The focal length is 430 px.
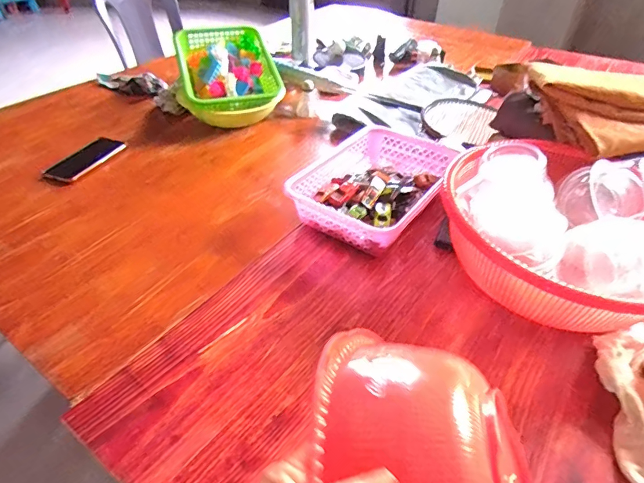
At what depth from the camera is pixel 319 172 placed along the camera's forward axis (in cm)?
78.6

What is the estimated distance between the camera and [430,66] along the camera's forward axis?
50.88 inches

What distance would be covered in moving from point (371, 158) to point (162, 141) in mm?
491

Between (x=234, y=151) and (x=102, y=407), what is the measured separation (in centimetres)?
60.8

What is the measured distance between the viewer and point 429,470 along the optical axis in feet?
0.715

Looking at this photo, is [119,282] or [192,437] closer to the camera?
[192,437]

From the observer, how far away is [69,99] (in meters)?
1.155

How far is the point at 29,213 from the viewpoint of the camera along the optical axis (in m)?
0.791

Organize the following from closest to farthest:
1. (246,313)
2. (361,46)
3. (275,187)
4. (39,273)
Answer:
(246,313)
(39,273)
(275,187)
(361,46)

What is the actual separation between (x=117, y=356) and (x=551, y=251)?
576 millimetres

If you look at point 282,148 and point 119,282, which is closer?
point 119,282

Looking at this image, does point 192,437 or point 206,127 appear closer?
point 192,437

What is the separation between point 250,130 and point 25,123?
534 mm

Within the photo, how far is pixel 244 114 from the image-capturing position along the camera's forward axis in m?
1.024

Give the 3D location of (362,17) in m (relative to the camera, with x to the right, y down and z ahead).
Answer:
(0.153, -0.853, 1.651)

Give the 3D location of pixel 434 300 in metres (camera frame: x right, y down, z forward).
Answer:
(0.163, 0.085, 0.626)

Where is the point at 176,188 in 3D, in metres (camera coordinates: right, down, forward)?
(-0.281, -0.102, 0.838)

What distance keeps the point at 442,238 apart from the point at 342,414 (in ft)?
1.701

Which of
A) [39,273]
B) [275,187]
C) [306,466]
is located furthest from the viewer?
[275,187]

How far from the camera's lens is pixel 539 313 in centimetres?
59.0

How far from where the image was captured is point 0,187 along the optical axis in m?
0.844

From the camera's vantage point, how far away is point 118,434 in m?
0.479

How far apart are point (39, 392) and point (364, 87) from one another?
3.849ft
